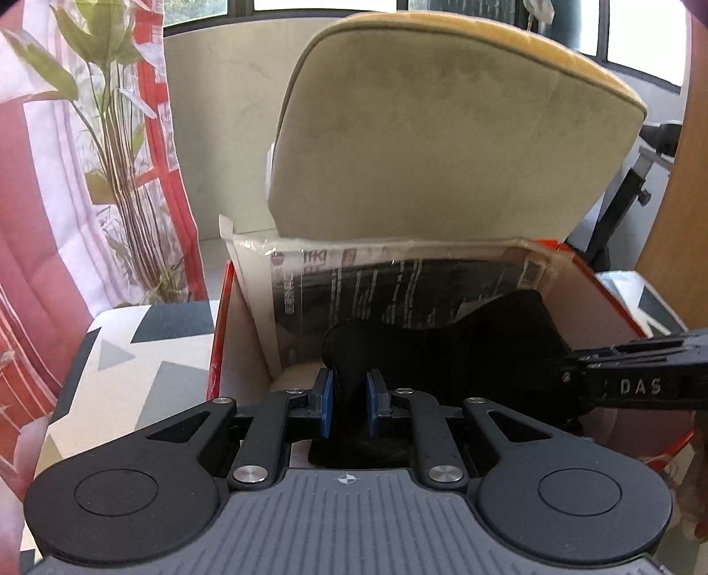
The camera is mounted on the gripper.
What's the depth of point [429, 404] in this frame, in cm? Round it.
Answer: approximately 10 centimeters
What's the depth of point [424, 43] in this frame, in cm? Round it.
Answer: approximately 18 centimeters
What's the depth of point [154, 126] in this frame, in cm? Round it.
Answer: approximately 48 centimeters
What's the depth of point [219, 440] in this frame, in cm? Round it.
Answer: approximately 8 centimeters
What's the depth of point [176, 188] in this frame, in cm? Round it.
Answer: approximately 60 centimeters
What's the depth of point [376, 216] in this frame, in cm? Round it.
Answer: approximately 33 centimeters
